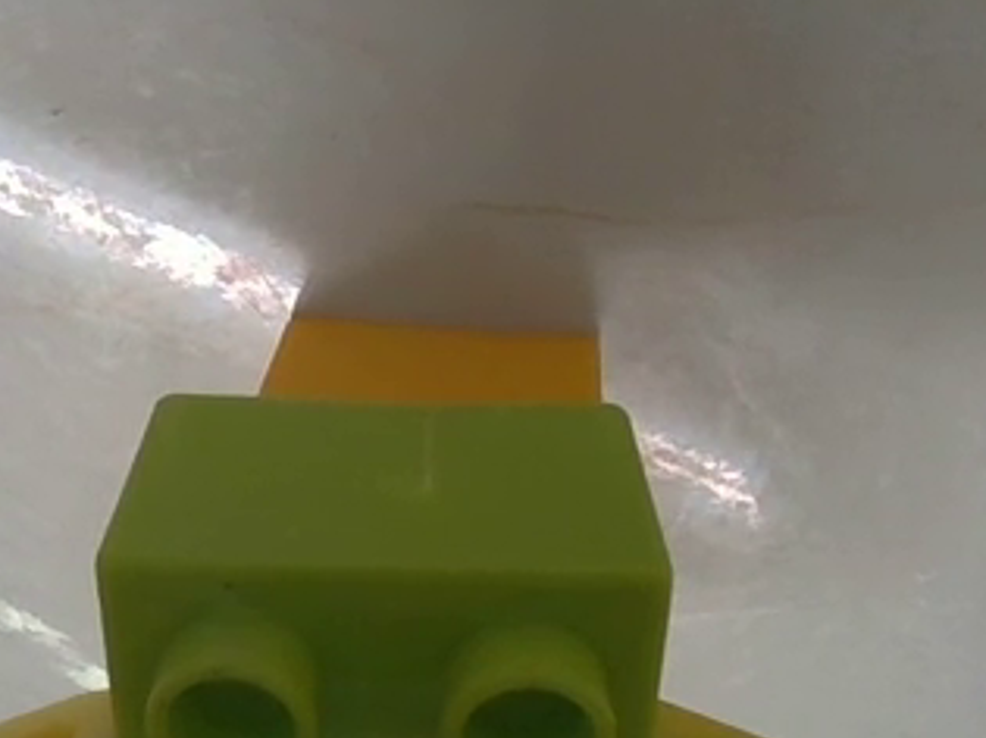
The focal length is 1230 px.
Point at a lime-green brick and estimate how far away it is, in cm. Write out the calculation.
Location: (386, 617)
Edge pixels: (120, 730), (649, 730)
Apparent size = 649 - 120 = 529 px
Actual size ≈ 3.1 cm
Distance from the camera = focal length × actual size / apparent size = 1230 × 3.1 / 529 = 7.2 cm
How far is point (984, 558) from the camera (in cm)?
12.7
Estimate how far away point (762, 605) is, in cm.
13.4
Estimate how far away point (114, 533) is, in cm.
7.0
